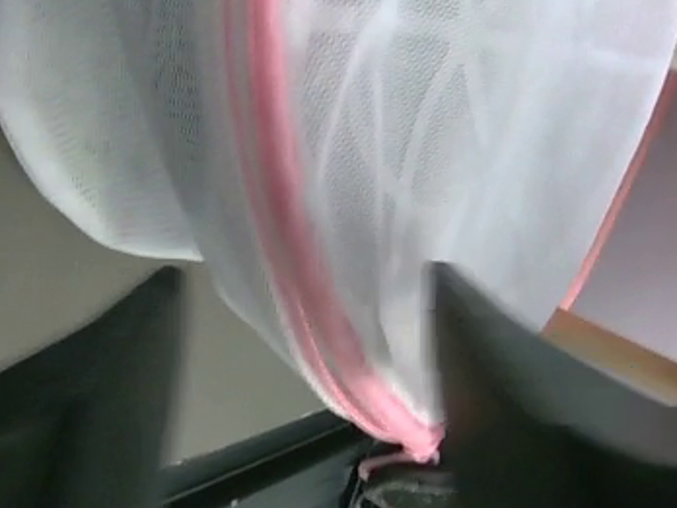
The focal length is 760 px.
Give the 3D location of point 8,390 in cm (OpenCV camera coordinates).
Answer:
(-3.7, 1.5, 8.5)

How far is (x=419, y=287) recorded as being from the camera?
0.159 meters

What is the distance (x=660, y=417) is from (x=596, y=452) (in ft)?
0.070

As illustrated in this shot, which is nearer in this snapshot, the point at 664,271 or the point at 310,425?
the point at 310,425

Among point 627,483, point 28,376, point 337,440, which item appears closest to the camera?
point 627,483

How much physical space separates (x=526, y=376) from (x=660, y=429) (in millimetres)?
20

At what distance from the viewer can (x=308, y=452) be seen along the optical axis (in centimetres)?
49.5

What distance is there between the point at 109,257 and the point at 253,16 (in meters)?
0.194

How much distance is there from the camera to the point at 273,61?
11.2cm

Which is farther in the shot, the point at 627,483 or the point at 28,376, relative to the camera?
the point at 28,376

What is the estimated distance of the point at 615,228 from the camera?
75.9 cm

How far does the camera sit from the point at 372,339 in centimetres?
14.9

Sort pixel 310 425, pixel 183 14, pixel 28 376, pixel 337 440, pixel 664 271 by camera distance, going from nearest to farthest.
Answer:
pixel 28 376
pixel 183 14
pixel 310 425
pixel 337 440
pixel 664 271

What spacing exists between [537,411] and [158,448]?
6.1cm

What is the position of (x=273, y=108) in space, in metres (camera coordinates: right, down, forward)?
(-0.010, -0.022, 0.115)

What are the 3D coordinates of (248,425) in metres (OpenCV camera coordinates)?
(-0.050, 0.092, 0.421)

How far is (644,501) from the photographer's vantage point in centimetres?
5.1

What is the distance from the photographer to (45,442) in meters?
0.068

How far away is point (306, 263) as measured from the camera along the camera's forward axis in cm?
12.7

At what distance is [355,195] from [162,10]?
0.153 feet

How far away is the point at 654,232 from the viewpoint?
0.746 m

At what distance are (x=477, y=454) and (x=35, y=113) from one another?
15.9cm
